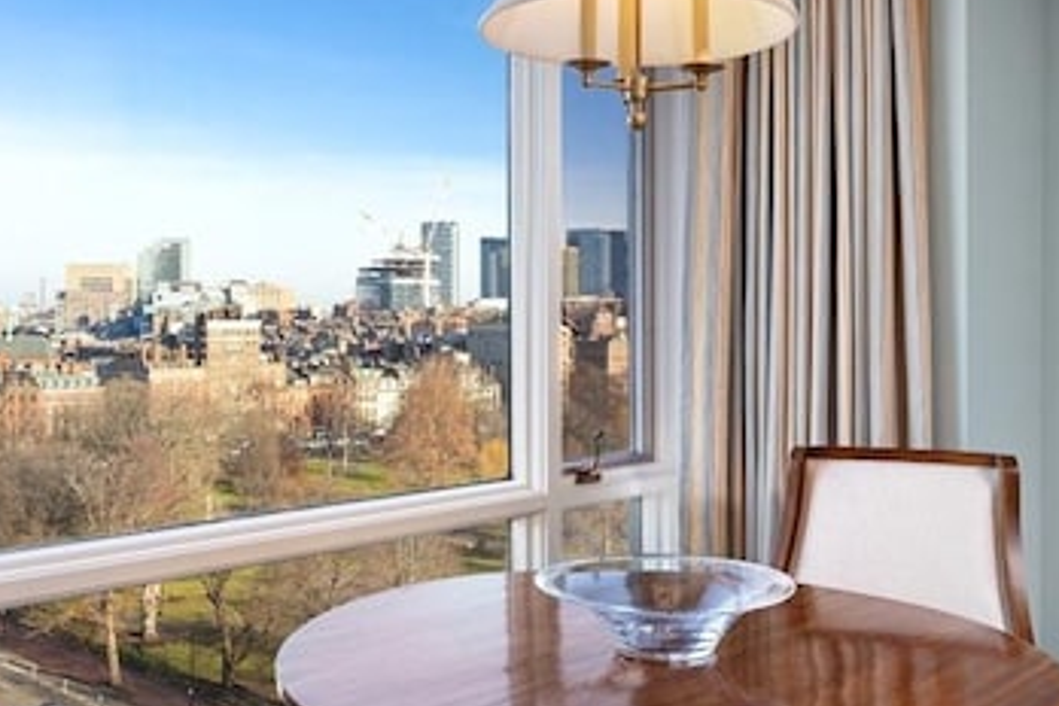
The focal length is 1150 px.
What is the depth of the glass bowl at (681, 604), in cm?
176.2
